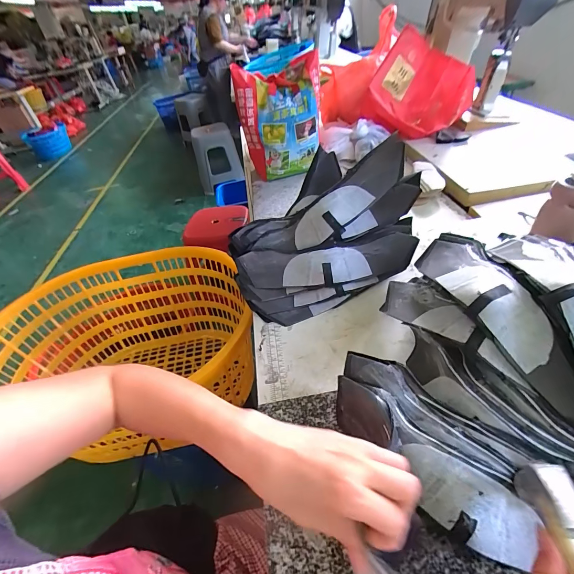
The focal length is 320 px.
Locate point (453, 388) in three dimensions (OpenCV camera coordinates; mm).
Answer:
(186, 114, 356)

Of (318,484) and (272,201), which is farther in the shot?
(272,201)

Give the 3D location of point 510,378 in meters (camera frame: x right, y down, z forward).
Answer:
(0.235, 0.096, 0.333)

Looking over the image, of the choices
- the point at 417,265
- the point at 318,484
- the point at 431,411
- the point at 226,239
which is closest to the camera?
the point at 318,484

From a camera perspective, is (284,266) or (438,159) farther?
(438,159)

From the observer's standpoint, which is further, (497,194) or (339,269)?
(497,194)

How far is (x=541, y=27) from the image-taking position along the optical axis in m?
1.663

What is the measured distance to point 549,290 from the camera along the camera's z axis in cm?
32.3

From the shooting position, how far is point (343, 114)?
3.778 ft

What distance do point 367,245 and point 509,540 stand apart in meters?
0.401

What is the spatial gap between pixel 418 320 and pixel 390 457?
0.207 m

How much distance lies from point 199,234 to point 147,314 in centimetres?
65.4

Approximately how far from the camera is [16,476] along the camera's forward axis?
0.246 m

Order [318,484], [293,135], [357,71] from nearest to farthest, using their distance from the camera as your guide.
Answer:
1. [318,484]
2. [293,135]
3. [357,71]

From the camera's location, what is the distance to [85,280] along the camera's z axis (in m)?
0.866

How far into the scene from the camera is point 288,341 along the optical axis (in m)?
0.519

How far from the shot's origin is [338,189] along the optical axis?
0.530 m

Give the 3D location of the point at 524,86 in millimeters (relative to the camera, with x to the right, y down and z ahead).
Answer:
(1500, -1265, 2000)

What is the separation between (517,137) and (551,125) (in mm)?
134

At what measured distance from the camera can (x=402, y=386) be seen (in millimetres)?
349

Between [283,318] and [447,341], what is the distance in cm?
26.7

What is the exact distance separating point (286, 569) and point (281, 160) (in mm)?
921

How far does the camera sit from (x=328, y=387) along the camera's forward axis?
44.5 centimetres
